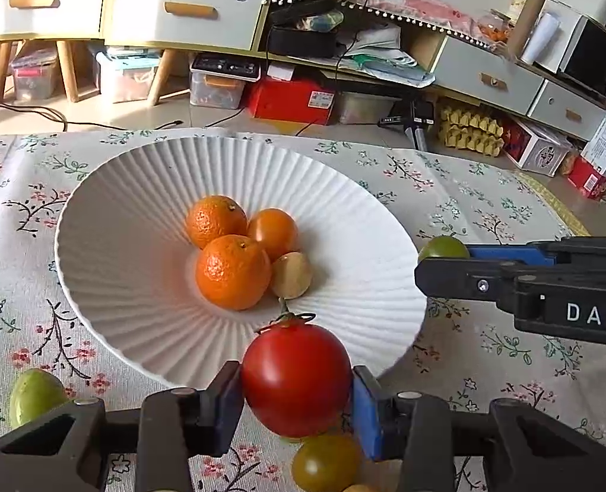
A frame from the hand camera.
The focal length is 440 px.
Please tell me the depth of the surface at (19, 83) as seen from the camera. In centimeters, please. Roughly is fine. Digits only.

93

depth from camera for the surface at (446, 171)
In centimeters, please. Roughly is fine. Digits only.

46

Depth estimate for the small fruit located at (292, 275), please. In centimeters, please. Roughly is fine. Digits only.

25

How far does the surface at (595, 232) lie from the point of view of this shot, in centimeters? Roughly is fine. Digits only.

139

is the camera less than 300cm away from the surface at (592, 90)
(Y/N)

Y.

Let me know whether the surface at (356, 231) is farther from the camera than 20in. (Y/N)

N.

